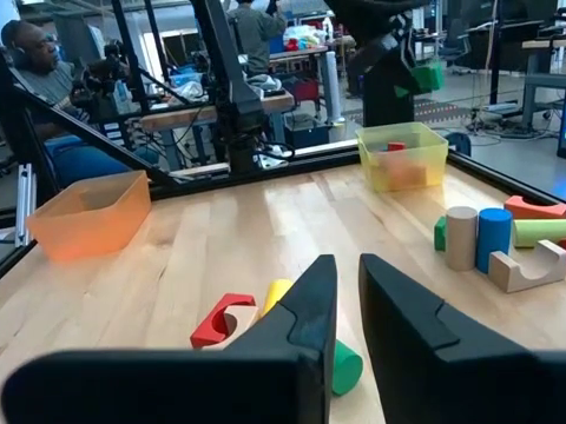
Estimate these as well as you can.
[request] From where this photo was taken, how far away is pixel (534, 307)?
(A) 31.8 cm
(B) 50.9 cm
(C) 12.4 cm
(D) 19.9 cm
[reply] (A)
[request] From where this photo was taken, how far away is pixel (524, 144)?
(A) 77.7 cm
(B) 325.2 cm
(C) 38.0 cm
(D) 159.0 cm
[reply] (B)
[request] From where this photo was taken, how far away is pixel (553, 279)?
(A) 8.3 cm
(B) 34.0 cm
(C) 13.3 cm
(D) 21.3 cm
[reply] (B)
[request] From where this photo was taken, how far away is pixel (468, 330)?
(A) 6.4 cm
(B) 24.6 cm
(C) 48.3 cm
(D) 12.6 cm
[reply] (A)
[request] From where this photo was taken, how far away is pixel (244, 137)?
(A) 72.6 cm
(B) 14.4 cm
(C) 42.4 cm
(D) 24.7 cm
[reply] (A)
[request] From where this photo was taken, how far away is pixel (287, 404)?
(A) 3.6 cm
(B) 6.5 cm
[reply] (A)
